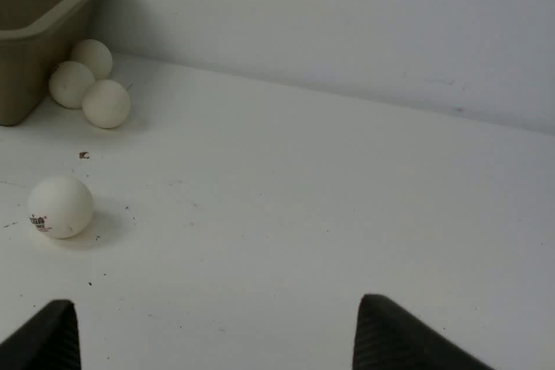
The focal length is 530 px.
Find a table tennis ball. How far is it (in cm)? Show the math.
Location: (61, 201)
Endpoints: (28, 206), (92, 206)
Size in pixels = 92 − 28 = 64 px
Actual size ≈ 3.9 cm
Distance from the camera = focal length × actual size ÷ size in pixels = 530 × 3.9 ÷ 64 = 32.3 cm
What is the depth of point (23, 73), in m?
0.414
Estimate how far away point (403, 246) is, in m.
0.384
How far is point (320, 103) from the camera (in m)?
0.560
